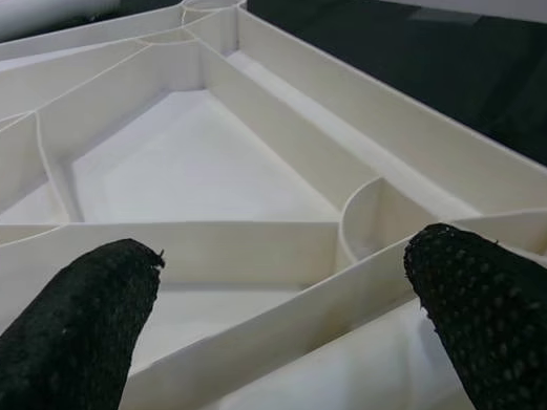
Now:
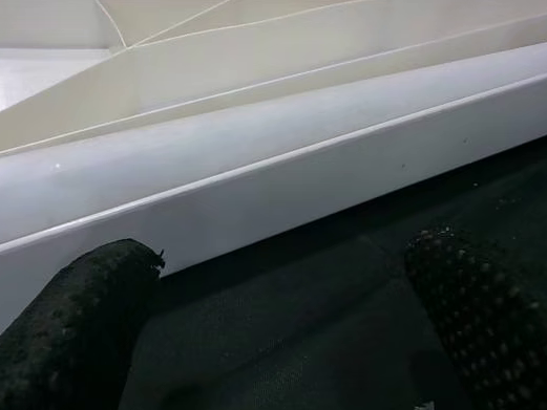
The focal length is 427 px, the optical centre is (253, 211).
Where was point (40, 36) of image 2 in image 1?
out of view
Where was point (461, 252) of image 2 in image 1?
on the gripper
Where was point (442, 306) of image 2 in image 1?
on the gripper
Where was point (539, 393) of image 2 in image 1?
on the gripper
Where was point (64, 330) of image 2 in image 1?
on the gripper
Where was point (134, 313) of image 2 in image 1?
on the gripper
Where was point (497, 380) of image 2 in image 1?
on the gripper
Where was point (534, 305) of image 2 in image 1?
on the gripper
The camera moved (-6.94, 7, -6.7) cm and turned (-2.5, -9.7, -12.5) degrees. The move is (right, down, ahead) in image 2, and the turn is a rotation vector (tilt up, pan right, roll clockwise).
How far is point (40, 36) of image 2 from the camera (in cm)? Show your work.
Match in image 1: out of view, so can't triangulate
Estimated depth ≈ 26.7 cm
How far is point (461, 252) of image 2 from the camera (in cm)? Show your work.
Match in image 1: it moves with the camera, so can't triangulate
Estimated depth ≈ 8.0 cm
